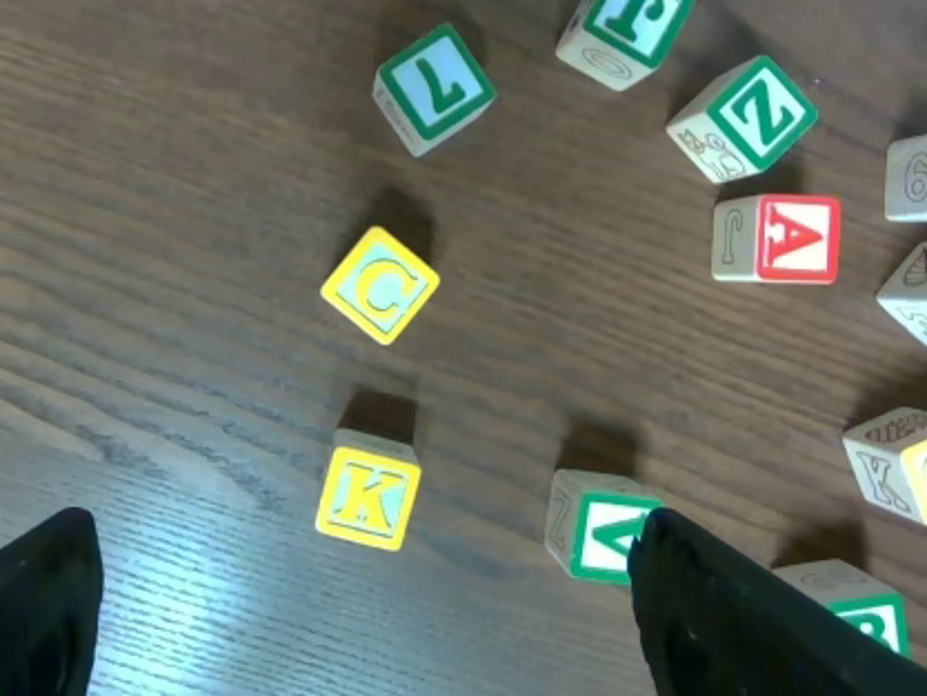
[request] Looking at a see-through print of this image from behind, is the block located at (634, 10) to the left or right of the yellow cube located at (383, 283)?
[reply] Left
[request] Filling the blank in 'the block located at (634, 10) is to the ___ of the yellow cube located at (383, 283)', which word makes it true, left or right?
[reply] Right
